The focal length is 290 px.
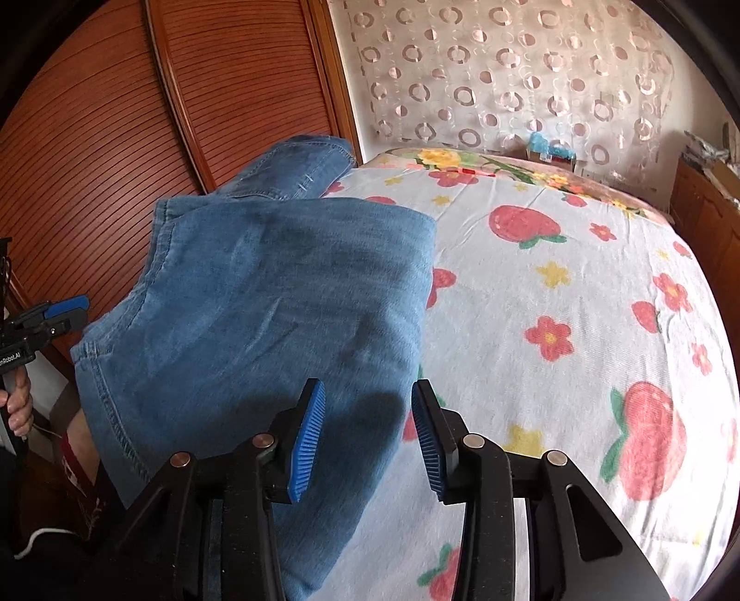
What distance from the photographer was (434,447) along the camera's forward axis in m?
0.080

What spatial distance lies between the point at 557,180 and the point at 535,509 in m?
1.334

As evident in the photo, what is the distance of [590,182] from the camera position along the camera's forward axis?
92.7 centimetres

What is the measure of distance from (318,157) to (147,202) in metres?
0.608

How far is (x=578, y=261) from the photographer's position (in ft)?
0.656

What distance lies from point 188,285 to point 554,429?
29.1 cm

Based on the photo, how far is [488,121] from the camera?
1427 millimetres

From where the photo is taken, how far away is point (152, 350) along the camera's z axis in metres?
0.184

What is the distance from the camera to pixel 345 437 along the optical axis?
0.410ft

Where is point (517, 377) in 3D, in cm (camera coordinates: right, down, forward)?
(8.6, 3.5, 14.9)

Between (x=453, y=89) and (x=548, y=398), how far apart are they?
198.9cm

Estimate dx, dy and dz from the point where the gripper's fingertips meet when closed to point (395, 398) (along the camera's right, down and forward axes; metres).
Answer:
(0.012, 0.003, 0.007)

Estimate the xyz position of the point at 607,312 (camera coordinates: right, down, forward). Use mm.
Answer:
(178, -3, 161)

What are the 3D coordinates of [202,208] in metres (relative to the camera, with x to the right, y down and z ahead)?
(-0.167, -0.110, 0.245)

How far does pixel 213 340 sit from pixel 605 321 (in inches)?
11.14

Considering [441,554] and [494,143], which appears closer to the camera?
[441,554]

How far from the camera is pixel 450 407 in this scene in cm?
14.6

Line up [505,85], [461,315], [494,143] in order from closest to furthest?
[461,315] → [505,85] → [494,143]

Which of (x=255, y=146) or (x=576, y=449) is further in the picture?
(x=255, y=146)

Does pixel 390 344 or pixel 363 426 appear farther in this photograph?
pixel 390 344

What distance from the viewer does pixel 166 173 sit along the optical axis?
0.610m

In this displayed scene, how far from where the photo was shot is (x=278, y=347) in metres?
0.169

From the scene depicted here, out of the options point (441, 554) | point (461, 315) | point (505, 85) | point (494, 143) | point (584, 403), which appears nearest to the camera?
point (441, 554)

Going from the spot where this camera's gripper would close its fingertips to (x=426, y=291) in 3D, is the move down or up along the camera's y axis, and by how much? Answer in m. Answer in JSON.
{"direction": "up", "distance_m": 0.052}

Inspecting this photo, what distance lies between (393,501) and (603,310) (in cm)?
19.4

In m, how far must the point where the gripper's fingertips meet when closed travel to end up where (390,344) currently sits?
0.032

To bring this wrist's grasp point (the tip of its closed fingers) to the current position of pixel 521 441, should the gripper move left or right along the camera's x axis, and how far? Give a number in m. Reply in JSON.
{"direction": "right", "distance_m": 0.078}
